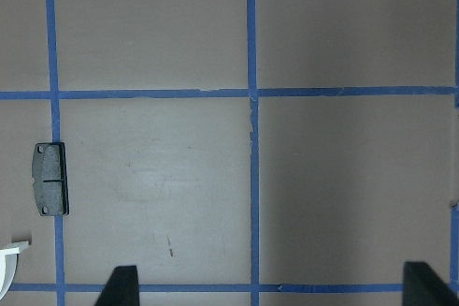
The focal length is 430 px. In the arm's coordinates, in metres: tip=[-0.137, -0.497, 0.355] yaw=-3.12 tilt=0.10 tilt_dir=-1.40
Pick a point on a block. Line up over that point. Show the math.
Block: at (50, 179)
Going straight down, the gripper lands at: (252, 159)
Error right in the image ≈ -0.243 m
Error up in the image ≈ -0.018 m
Image right, in the arm's axes = (cos(yaw), sin(yaw)) = (cos(-3.12), sin(-3.12)) = (-1.000, -0.022)
Image up, in the arm's axes = (-sin(yaw), cos(yaw)) = (0.022, -1.000)
Move = error right × image right + error up × image up = -0.243 × (-1.000, -0.022) + (-0.018) × (0.022, -1.000) = (0.243, 0.023) m
New position = tip + move = (-0.137, -0.497) + (0.243, 0.023) = (0.106, -0.474) m
Length of the move = √(0.243² + 0.023²) = 0.244 m
Lined up before the move (within 0.02 m)? 0.244 ≥ 0.02, so no
